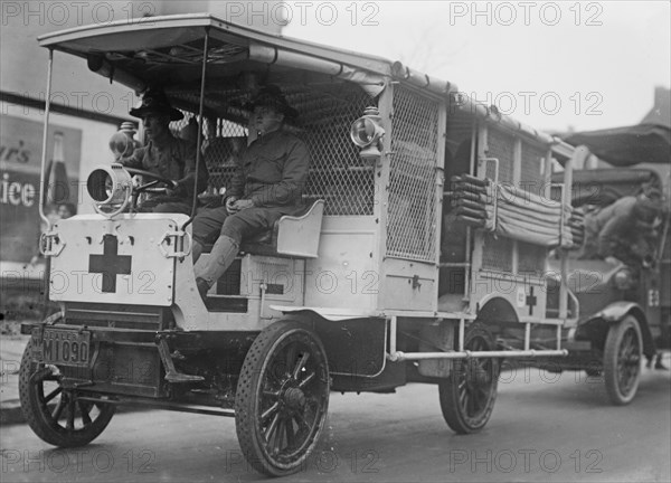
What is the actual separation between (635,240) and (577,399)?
2.14 m

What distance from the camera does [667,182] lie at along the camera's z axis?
11.7 m

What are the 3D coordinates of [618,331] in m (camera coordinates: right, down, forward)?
(3.29, 1.04, 10.15)

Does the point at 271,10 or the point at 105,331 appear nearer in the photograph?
the point at 105,331

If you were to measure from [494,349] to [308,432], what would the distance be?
2795 millimetres

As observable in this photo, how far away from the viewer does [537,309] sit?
898cm

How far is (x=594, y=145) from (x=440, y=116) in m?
5.29

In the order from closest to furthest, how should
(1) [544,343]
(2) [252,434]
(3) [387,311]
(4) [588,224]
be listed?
(2) [252,434] < (3) [387,311] < (1) [544,343] < (4) [588,224]

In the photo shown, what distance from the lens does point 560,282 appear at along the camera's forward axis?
963 centimetres

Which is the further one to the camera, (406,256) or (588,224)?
(588,224)

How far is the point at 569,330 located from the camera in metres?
10.1

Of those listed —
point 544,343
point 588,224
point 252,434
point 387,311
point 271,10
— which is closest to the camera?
point 252,434

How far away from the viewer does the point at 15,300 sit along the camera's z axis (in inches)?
491

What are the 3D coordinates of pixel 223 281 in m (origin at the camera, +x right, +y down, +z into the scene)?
(-0.83, 0.29, 6.43)

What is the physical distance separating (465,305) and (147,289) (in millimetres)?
3188

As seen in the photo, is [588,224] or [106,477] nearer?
[106,477]

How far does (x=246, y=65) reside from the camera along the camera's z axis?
21.9 ft

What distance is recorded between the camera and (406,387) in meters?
12.1

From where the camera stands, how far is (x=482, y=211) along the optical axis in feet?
24.8

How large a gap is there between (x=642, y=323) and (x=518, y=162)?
11.1ft

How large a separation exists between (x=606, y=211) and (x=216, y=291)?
21.6ft

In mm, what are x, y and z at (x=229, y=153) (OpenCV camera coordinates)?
(-934, -776, 7730)

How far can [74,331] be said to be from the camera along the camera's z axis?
18.6ft
